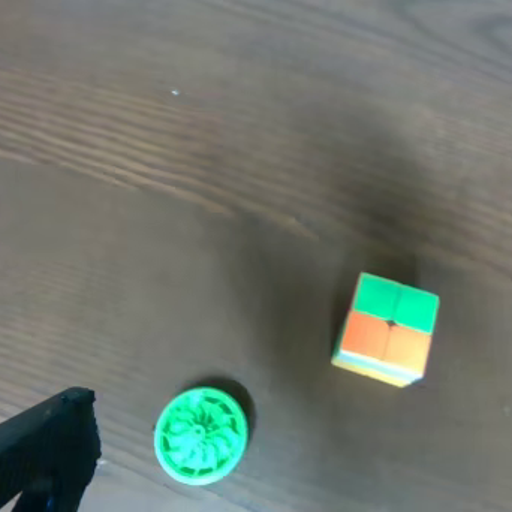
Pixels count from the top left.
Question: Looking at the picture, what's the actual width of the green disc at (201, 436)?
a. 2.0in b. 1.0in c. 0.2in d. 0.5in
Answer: a.

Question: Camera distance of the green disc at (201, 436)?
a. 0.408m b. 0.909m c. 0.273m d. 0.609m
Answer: c.

